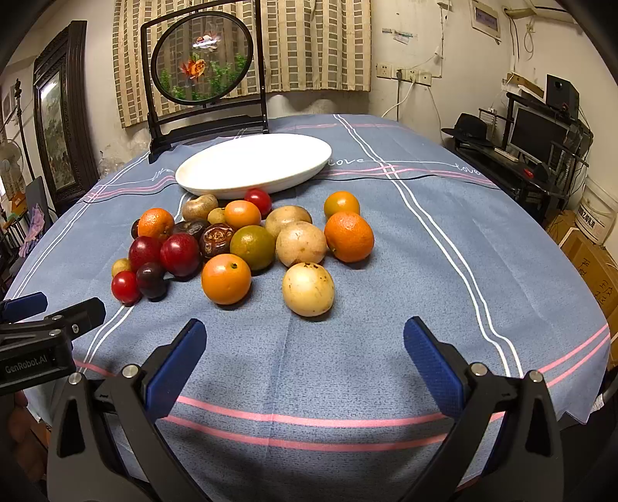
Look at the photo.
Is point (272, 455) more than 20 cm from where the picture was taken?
no
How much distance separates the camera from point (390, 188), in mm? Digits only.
308
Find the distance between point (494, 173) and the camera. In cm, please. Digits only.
78.5
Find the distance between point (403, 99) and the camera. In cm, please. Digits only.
105.0
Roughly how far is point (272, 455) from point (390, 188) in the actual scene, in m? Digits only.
0.322
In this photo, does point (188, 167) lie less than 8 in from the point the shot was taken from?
no
